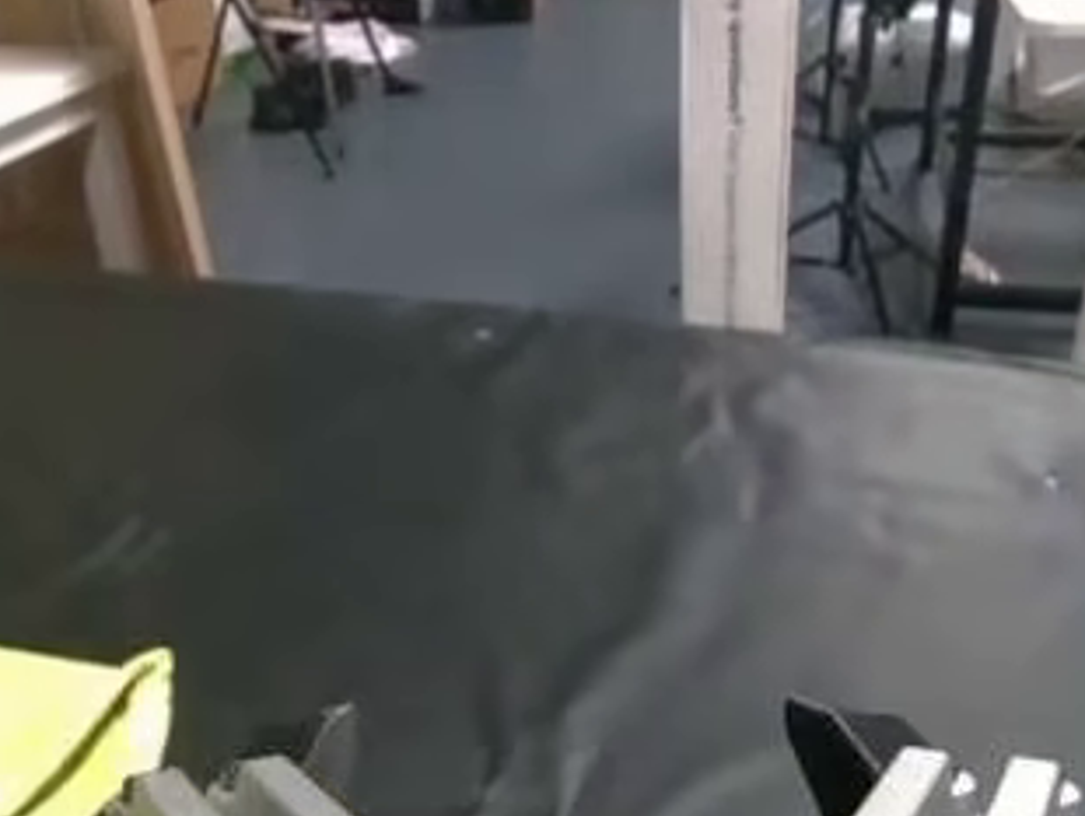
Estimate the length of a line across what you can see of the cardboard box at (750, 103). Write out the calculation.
Physical span: about 10.9 cm
Edges: (684, 103), (792, 103)
Span in pixels = 792 - 684 = 108 px
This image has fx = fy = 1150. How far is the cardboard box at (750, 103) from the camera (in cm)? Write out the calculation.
Depth = focal length * physical span / span in pixels = 1150 * 10.9 / 108 = 116.1 cm
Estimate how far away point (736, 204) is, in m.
1.23
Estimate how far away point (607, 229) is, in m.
2.93
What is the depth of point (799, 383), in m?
0.56
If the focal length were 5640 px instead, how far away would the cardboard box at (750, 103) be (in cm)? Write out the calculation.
Depth = focal length * physical span / span in pixels = 5640 * 10.9 / 108 = 569.2 cm
